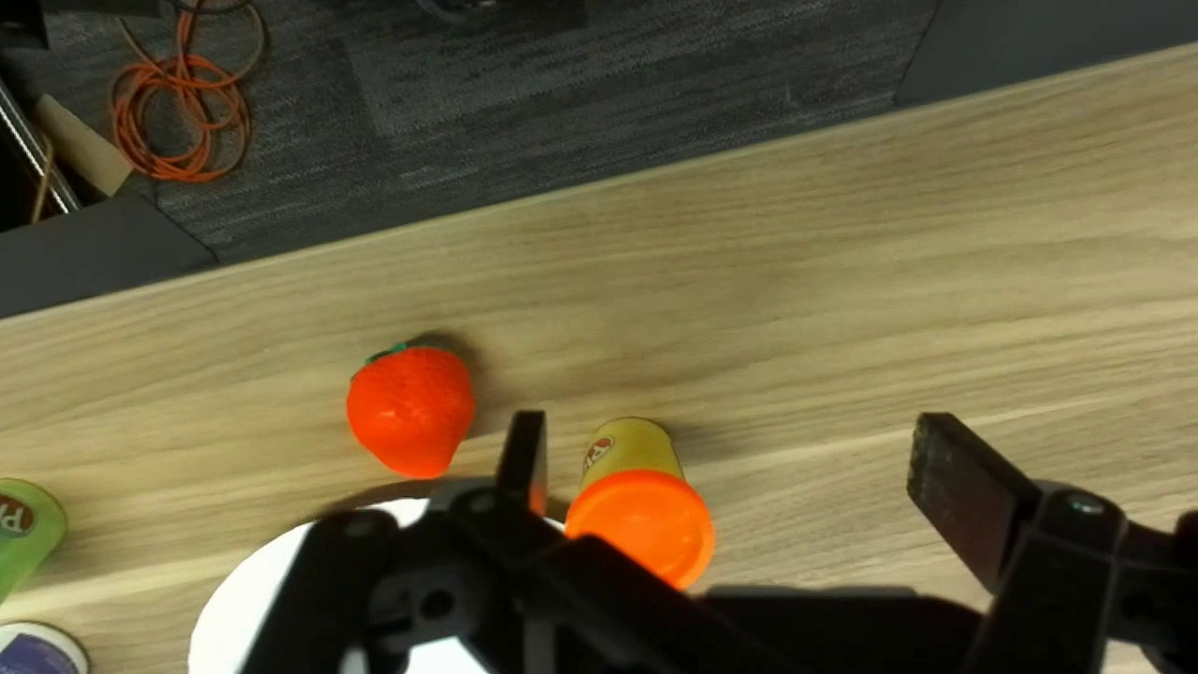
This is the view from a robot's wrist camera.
Query: Estimate how far from the lens the orange fruit-shaped toy seen at (409, 401) is.
[A] 146 mm [B] 230 mm
Result: [B]
Query: How wide is the orange fruit-shaped toy seen at (409, 401), for grasping purposes?
[A] 43 mm [B] 90 mm
Result: [A]
